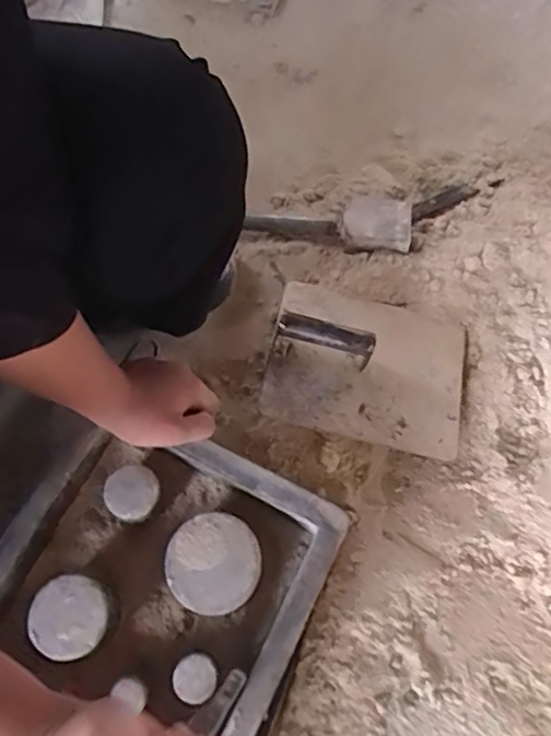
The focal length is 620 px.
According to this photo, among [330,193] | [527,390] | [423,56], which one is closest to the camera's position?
[527,390]

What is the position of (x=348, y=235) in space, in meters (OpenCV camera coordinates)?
(0.083, -0.150, 0.688)

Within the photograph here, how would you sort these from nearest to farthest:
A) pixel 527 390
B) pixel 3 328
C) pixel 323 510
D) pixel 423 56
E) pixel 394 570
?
1. pixel 3 328
2. pixel 323 510
3. pixel 394 570
4. pixel 527 390
5. pixel 423 56

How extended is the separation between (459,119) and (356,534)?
0.588m

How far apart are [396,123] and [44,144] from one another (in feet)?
2.090

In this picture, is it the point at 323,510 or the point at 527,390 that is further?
the point at 527,390

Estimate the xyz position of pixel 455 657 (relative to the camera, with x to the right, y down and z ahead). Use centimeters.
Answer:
(16.6, 26.6, 58.6)

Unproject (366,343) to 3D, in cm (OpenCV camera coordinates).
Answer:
(9.0, -2.4, 60.7)

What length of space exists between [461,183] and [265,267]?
0.270m

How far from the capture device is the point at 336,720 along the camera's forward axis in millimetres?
558

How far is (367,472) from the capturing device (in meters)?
0.627

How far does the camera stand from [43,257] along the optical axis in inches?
12.57

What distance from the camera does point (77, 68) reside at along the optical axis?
1.041ft

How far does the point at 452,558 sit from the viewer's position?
0.605 meters

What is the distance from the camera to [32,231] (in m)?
0.311

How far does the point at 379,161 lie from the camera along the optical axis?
2.585 feet

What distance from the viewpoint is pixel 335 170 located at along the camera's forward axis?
0.784 meters

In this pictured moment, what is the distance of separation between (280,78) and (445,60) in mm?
247

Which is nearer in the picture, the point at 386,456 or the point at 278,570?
the point at 278,570

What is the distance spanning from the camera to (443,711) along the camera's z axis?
57.2 cm

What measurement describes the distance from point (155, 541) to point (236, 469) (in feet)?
0.334

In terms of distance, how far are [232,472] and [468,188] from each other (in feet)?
1.536
